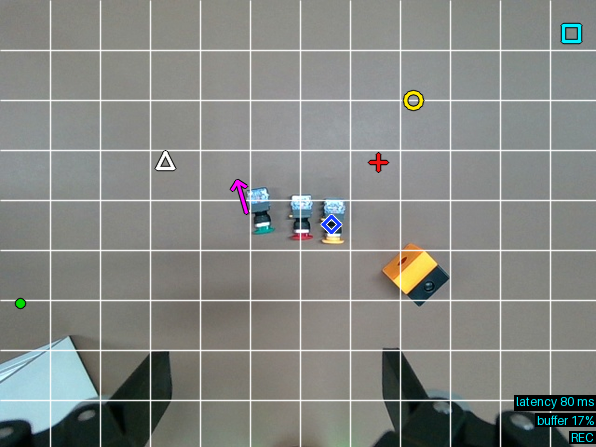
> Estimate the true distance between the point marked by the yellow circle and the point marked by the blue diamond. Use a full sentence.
Taking depth into account, the point marked by the yellow circle and the point marked by the blue diamond are 25.8 cm apart.
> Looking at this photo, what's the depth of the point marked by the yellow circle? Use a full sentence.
The camera depth at the point marked by the yellow circle is 62.1 cm.
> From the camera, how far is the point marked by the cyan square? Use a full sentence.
The camera sees the point marked by the cyan square at a depth of 61.0 cm.
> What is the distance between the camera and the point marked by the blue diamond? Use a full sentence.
Along the camera's viewing axis, the point marked by the blue diamond is 62.6 cm out.
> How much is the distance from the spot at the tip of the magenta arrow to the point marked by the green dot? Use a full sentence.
Measured point to point, the spot at the tip of the magenta arrow and the point marked by the green dot are 45.9 cm apart.
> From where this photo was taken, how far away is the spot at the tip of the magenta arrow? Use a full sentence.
The spot at the tip of the magenta arrow sits 63.4 cm from the camera.
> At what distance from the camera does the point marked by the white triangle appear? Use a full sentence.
From the lens, the point marked by the white triangle is about 62.6 cm away.
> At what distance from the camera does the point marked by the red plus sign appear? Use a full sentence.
The camera depth at the point marked by the red plus sign is 63.5 cm.
